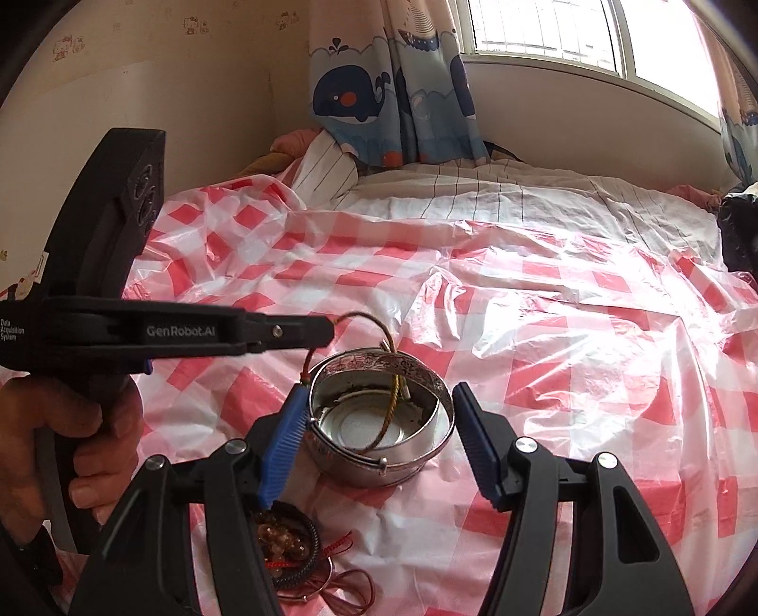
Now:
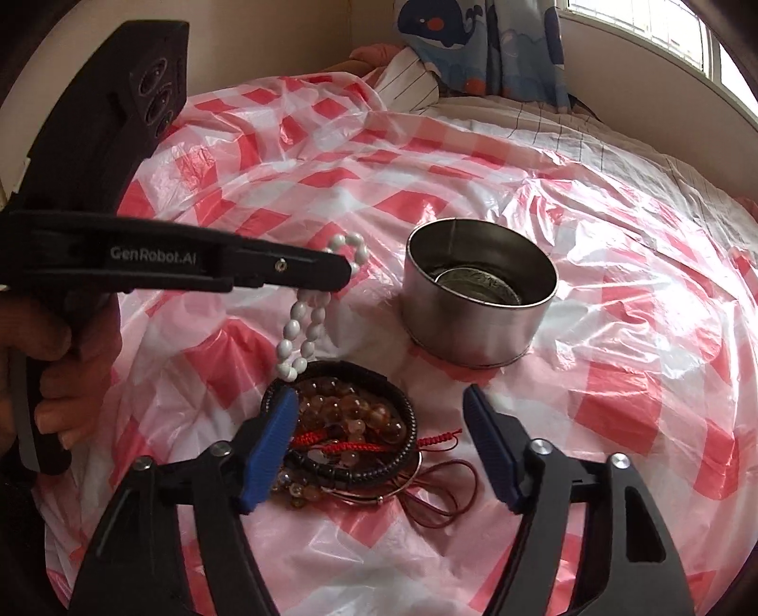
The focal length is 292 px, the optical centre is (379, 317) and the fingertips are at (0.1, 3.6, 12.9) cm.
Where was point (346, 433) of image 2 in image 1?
[271, 553]
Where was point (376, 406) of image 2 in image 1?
[283, 533]
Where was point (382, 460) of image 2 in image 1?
[296, 571]
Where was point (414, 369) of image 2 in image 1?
[322, 498]
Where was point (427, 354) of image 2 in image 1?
[332, 483]
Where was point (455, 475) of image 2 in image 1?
[358, 579]
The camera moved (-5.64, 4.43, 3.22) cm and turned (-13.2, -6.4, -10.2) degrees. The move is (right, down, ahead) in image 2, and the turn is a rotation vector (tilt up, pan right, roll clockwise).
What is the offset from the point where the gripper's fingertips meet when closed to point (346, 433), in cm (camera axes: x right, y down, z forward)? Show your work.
Match in image 1: (271, 553)
Lens distortion: too large to triangulate
Estimated depth ≈ 12.7 cm
Right of the camera ≈ -1.5 cm
Down from the camera ≈ 5.4 cm
Offset = (right, down, depth) - fingertips = (-1.5, 5.4, 12.7) - (0.1, 3.6, 12.9) = (-1.6, 1.8, -0.2) cm
If I closed now, would that point be between the fingertips? maybe
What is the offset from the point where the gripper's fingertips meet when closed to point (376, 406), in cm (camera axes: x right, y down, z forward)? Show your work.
Match in image 1: (283, 533)
Lens distortion: too large to triangulate
Estimated depth ≈ 12.9 cm
Right of the camera = (x - centre x) · depth / focal length = (376 - 379) · 12.9 / 292 = -0.1 cm
Down from the camera = (y - centre y) · depth / focal length = (406 - 317) · 12.9 / 292 = 3.9 cm
Offset = (right, down, depth) - fingertips = (-0.1, 3.9, 12.9) - (0.1, 3.6, 12.9) = (-0.2, 0.3, 0.0) cm
If I closed now, would that point be between the fingertips? yes
